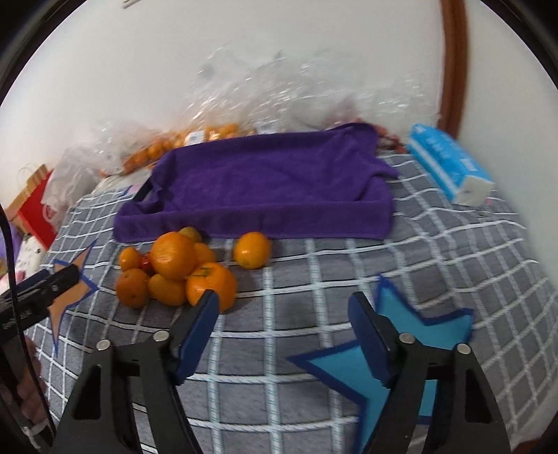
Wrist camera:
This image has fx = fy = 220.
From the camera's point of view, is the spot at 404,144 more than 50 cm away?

Nope.

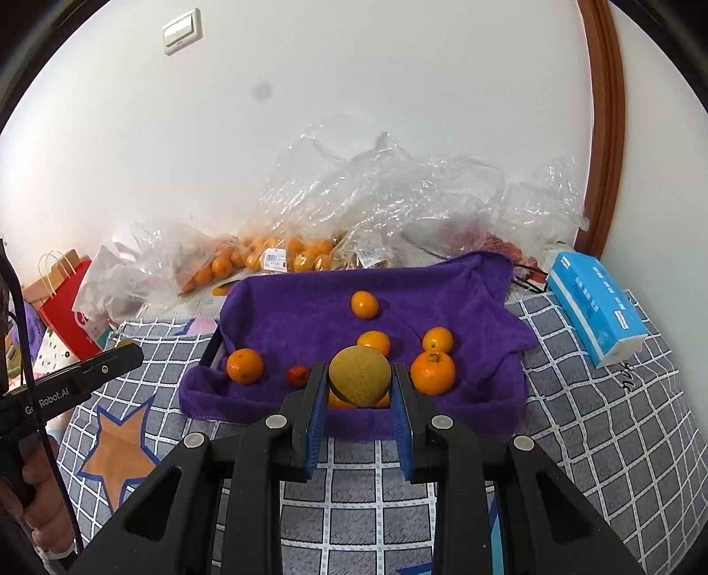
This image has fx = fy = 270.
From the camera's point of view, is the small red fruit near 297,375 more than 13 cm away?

Yep.

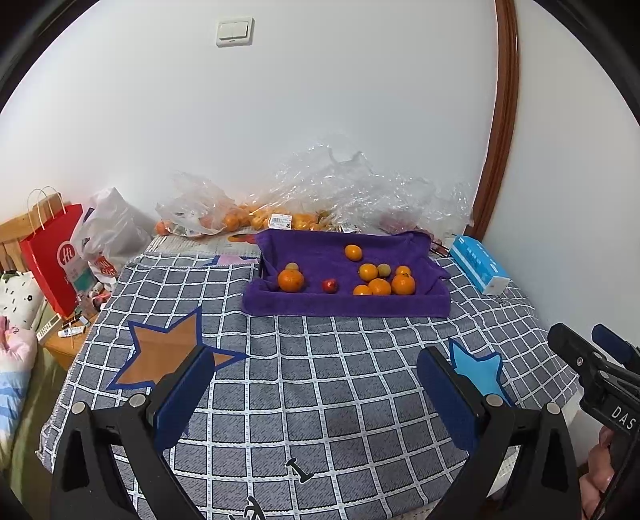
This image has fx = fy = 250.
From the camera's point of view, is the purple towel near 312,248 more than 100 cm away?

Nope.

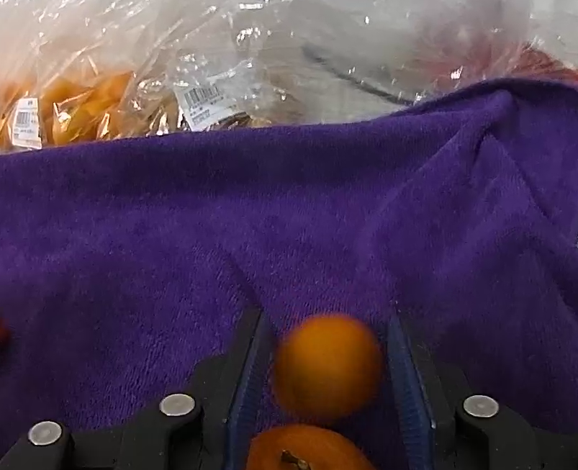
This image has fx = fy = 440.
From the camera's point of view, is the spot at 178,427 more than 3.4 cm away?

Yep.

